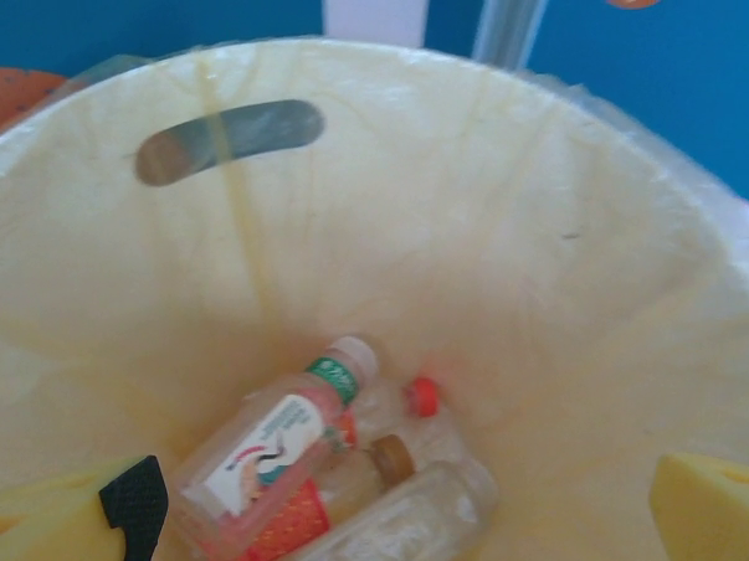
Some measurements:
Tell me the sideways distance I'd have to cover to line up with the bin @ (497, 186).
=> Right 4.6 cm
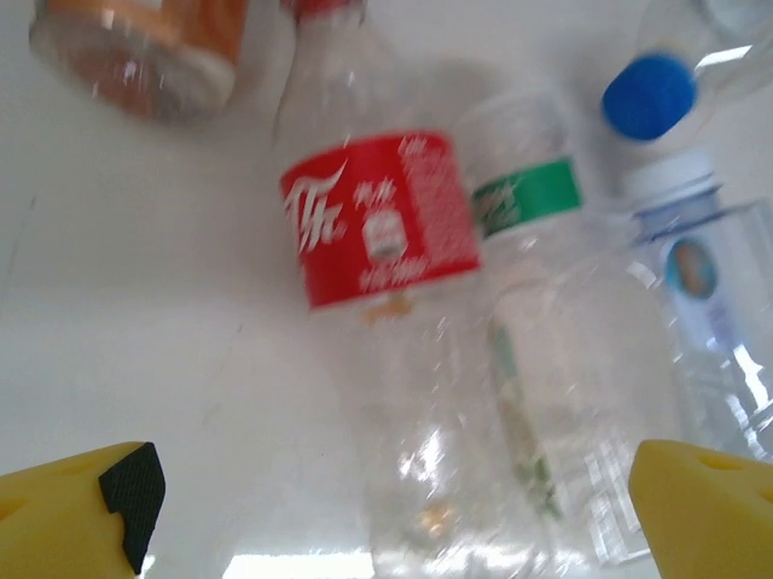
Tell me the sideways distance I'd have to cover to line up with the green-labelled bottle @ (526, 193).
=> Right 4.6 cm
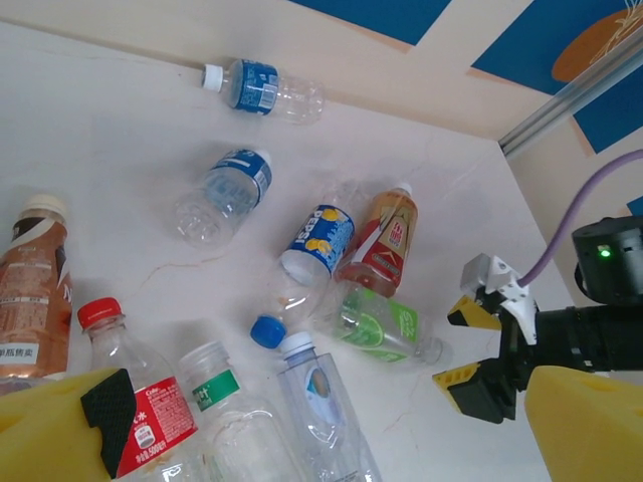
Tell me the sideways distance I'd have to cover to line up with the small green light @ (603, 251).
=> Right 21.2 cm
